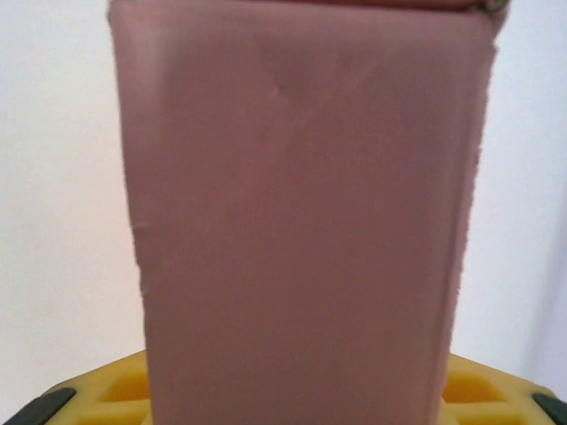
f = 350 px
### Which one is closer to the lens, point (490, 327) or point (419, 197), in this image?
Point (419, 197)

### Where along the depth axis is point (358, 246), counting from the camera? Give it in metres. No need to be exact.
About 0.05 m

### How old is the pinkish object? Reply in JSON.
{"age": null, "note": "can't tell from the photo"}

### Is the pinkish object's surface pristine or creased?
Slightly creased

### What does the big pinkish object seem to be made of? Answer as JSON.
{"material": "paper or cardboard"}

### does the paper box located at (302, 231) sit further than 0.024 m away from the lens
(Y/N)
Y

